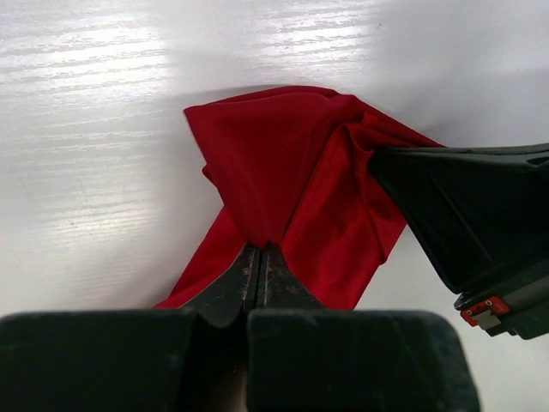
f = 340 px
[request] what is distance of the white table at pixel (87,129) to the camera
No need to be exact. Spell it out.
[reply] Sixteen centimetres
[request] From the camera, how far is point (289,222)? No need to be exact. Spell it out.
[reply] Eighteen centimetres
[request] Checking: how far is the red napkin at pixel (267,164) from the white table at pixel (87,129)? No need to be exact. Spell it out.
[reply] Nine centimetres
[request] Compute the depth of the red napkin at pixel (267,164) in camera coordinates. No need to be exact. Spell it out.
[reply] Sixteen centimetres
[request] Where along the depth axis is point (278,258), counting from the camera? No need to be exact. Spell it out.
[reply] Twelve centimetres
